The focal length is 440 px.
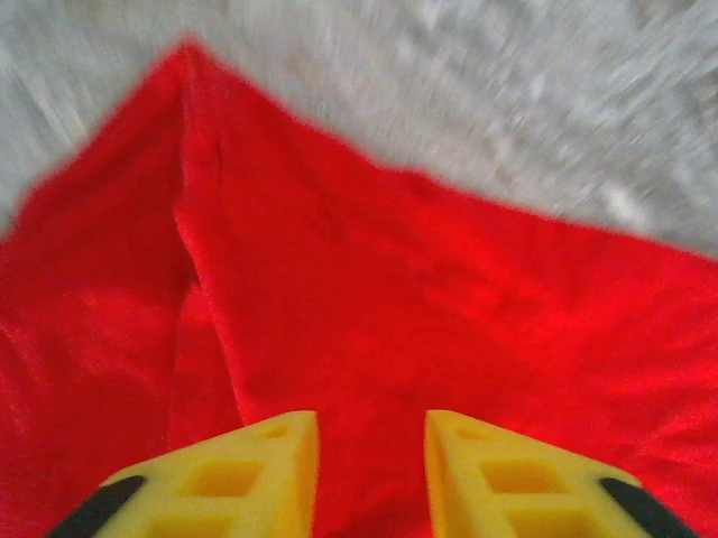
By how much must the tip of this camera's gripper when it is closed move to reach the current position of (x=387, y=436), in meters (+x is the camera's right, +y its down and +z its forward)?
(0.008, 0.030, 0.079)

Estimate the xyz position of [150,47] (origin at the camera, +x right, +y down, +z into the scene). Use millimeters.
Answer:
(-79, -82, 160)

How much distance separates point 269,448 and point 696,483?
219 mm

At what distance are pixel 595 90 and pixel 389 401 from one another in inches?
6.65

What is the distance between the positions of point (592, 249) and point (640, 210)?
37mm

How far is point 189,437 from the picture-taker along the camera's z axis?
15.4 centimetres

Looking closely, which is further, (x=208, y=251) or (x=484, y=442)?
(x=208, y=251)

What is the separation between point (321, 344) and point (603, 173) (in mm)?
149

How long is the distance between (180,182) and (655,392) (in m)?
0.219

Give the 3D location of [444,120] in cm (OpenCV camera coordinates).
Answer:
(3.4, -6.3, 18.5)

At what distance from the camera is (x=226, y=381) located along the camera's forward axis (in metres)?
0.158

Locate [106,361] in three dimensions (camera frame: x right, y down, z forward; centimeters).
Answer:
(-8.8, 3.1, 14.9)

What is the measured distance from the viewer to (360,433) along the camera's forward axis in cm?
17.0

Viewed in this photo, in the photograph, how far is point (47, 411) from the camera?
0.471 feet

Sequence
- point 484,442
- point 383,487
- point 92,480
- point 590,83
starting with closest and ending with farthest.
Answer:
1. point 484,442
2. point 92,480
3. point 383,487
4. point 590,83

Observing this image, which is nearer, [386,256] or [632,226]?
[386,256]

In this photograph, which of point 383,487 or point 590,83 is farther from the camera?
point 590,83

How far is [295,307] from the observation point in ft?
0.543

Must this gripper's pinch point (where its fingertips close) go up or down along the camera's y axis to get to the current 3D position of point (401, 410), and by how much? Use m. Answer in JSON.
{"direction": "down", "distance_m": 0.020}

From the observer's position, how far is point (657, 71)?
0.210 m

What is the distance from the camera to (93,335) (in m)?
0.149

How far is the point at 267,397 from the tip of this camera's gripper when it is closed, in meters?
0.078

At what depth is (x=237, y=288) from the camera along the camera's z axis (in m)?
0.160

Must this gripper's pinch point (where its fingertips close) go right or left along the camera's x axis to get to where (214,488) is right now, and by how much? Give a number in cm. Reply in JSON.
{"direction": "left", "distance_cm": 2.6}

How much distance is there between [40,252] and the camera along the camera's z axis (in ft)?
0.485

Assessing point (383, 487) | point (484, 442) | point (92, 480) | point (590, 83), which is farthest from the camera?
point (590, 83)

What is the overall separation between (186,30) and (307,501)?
6.52 inches
